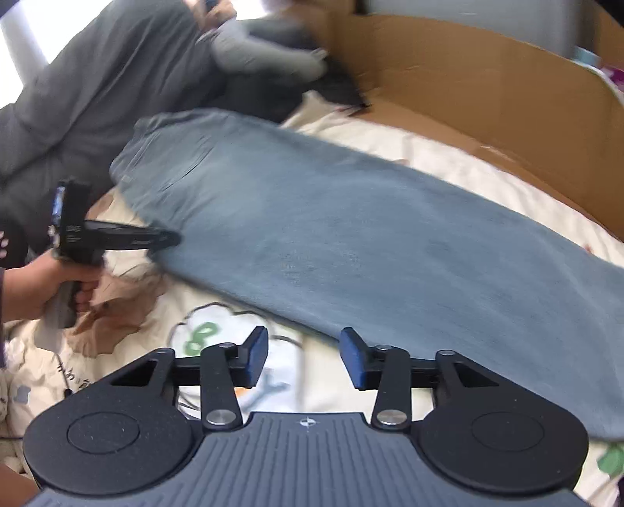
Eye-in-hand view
Straight-line distance, the bedsheet at x=448, y=155 to the surface at x=290, y=189: 25.7 centimeters.
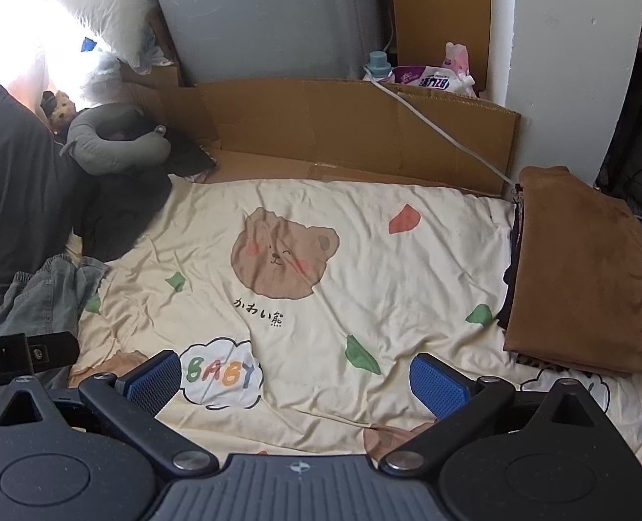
Straight-line distance, the folded brown garment at x=579, y=276 to the surface at x=341, y=309: 40.4 centimeters.
